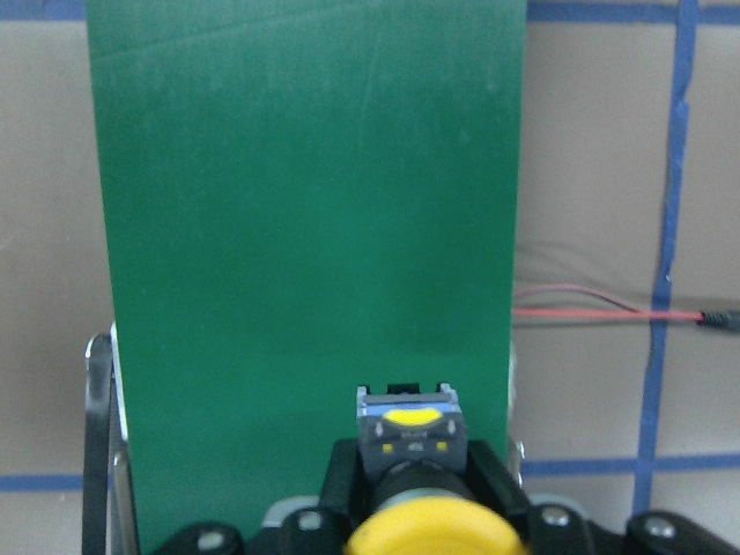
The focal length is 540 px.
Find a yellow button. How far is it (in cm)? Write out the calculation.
Position in the image: (405, 416)
Opposite edges: (385, 419), (442, 415)
Size in pixels = sqrt((442 - 385)^2 + (419 - 415)^2) = 57 px
Physical size: about 1.6 cm
Distance = focal length * physical size / size in pixels = 540 * 1.6 / 57 = 15.2 cm
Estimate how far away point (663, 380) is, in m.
0.29
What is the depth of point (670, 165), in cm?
27.0
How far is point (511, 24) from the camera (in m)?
0.19
